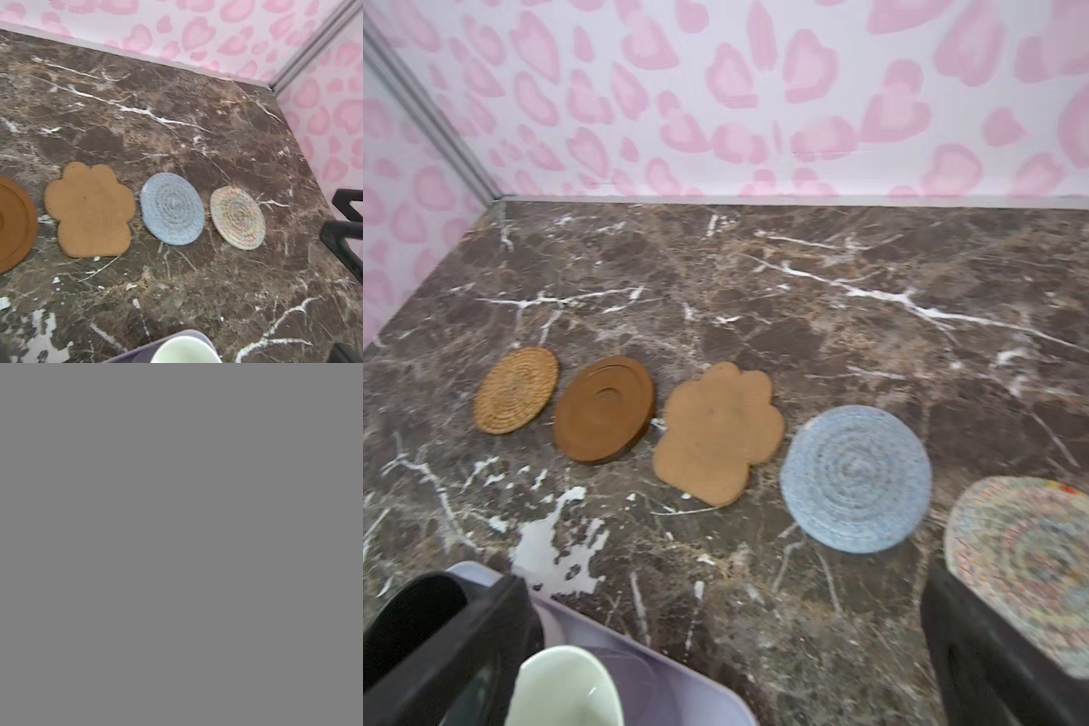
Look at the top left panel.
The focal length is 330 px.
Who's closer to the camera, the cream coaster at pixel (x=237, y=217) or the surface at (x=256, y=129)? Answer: The cream coaster at pixel (x=237, y=217).
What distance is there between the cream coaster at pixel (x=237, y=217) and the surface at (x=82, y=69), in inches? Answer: The distance is about 13.2 in.
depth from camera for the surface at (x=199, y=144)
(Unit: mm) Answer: Its depth is about 583 mm.
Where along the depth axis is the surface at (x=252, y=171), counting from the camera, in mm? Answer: 623 mm.
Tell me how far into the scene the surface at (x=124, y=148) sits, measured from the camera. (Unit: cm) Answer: The surface at (x=124, y=148) sits about 49.1 cm away.
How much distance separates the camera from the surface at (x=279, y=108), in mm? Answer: It's about 797 mm away.
